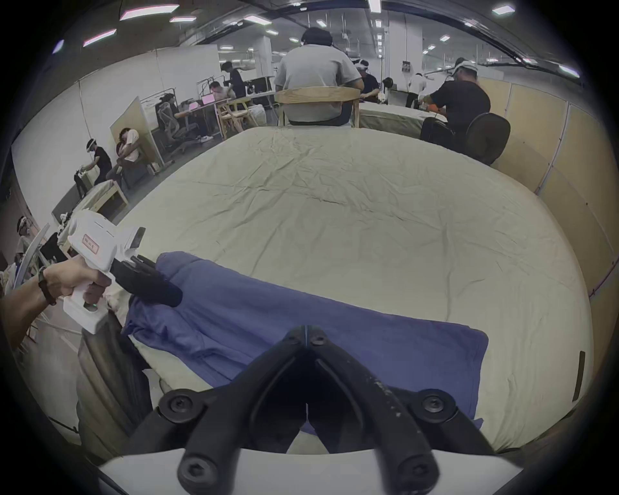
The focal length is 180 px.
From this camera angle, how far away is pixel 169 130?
7.100 ft

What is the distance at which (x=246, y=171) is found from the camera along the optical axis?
1.707 feet

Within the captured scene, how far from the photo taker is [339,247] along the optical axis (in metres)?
0.304

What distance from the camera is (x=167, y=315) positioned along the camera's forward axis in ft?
0.662

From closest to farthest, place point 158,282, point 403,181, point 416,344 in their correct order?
1. point 416,344
2. point 158,282
3. point 403,181

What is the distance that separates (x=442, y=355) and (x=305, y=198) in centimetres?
38.5

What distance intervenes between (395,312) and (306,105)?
1097 mm

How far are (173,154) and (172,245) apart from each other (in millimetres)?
3642

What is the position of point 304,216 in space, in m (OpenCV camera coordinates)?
(-0.011, -0.062, 0.360)

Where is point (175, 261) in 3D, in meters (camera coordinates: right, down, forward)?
(-0.228, 0.023, 0.257)

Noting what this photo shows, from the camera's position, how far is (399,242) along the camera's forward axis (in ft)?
0.989

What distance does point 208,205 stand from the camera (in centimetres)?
42.3

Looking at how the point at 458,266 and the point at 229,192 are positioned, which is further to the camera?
the point at 229,192

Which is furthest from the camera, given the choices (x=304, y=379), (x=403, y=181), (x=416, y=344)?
(x=403, y=181)

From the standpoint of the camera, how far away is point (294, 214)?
1.207 ft

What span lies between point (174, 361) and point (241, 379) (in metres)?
0.236

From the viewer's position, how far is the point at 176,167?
2123 millimetres

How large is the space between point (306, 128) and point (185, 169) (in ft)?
2.087

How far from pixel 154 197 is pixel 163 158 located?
305.0 cm

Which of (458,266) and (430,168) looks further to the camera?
(430,168)

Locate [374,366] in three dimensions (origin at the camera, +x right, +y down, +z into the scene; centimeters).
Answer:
(7.2, 13.3, 16.9)

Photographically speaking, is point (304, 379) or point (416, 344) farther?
point (416, 344)

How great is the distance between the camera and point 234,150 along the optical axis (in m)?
0.691
